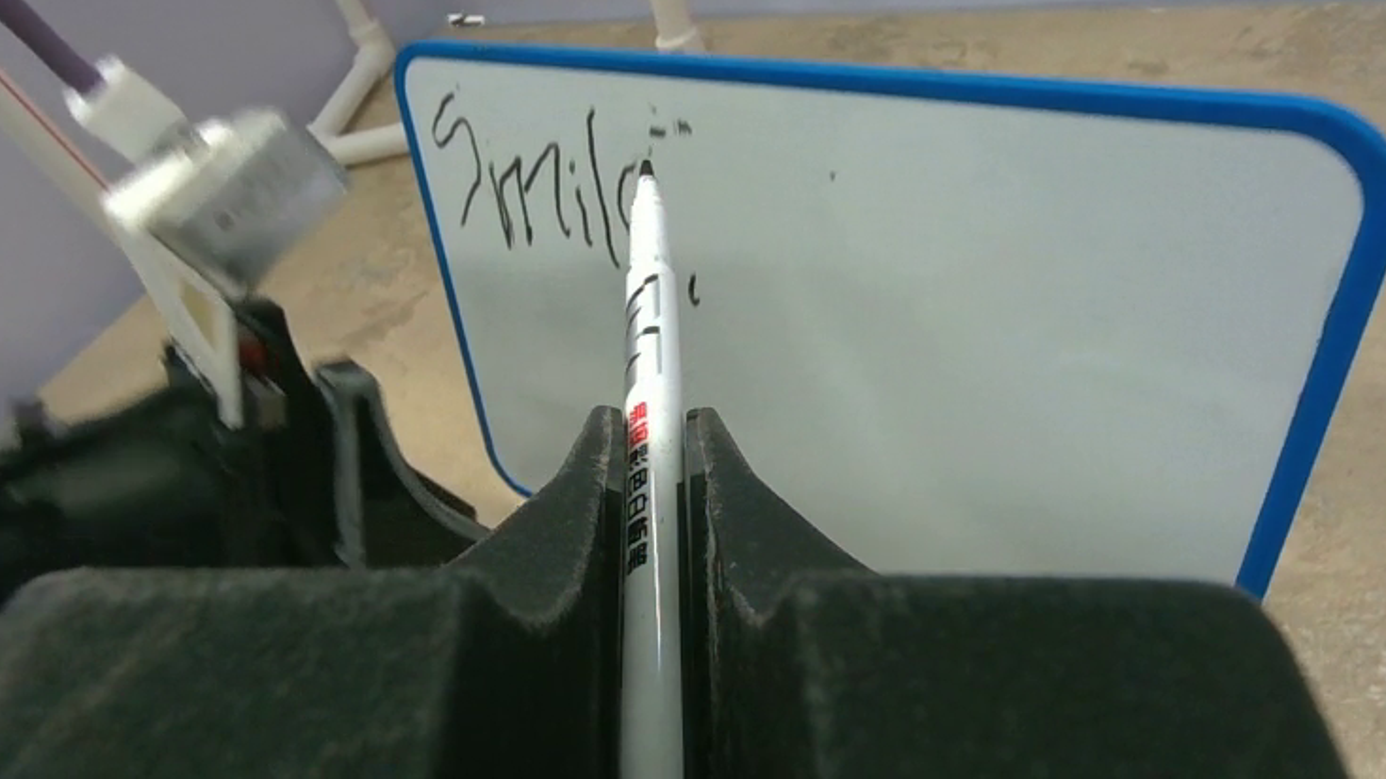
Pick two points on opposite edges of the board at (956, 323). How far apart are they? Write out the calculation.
True size ~ 29.3 cm
Edge pixels: (448, 289), (1355, 351)
Apparent size = sqrt((1355 - 448)**2 + (351 - 289)**2) = 909 px
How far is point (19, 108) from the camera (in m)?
0.48
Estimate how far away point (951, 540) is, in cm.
25.3
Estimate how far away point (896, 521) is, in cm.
26.2
